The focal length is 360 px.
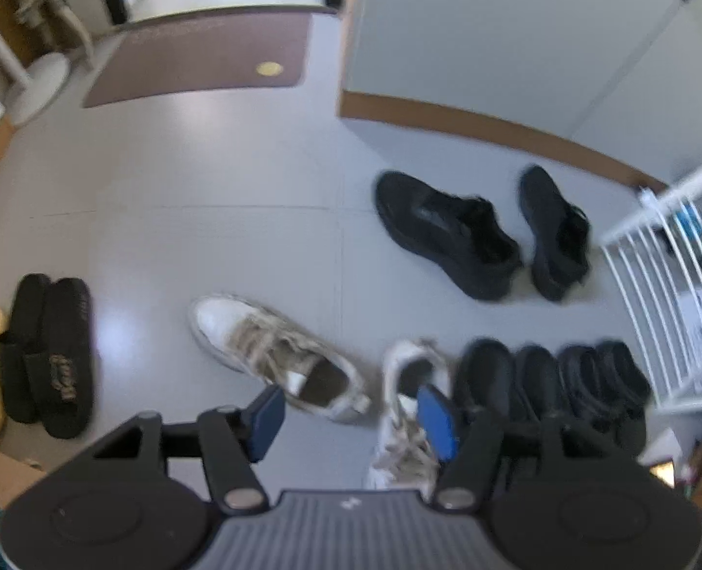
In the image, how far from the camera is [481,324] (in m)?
0.574

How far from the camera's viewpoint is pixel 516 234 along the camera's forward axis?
642 mm

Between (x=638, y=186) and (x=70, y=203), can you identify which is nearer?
(x=70, y=203)

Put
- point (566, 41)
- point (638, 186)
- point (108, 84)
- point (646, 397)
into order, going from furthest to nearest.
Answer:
point (638, 186), point (108, 84), point (646, 397), point (566, 41)

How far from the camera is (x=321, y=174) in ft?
2.047

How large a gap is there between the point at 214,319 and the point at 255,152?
0.337 m

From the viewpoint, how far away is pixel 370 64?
52.3cm

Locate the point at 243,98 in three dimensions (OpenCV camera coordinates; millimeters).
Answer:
(-226, -402, 667)

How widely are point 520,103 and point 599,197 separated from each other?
0.357 metres

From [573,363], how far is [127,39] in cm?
136.9

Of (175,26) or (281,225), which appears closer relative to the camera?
(281,225)

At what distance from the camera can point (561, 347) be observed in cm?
58.1

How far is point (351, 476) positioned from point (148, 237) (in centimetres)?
51.3

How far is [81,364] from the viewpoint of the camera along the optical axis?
44.0 centimetres

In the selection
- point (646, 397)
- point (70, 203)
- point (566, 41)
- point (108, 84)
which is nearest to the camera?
point (566, 41)

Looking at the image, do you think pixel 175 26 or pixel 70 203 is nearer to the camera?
pixel 70 203

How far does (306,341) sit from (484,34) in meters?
0.535

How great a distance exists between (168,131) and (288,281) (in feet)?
1.391

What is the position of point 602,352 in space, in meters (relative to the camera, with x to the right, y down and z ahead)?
(0.472, 0.119, 0.544)

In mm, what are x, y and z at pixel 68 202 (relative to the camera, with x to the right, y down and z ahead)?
(-576, -179, 551)

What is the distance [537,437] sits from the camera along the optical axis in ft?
0.243

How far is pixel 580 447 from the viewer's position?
0.070 m

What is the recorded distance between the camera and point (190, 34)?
2.406 feet
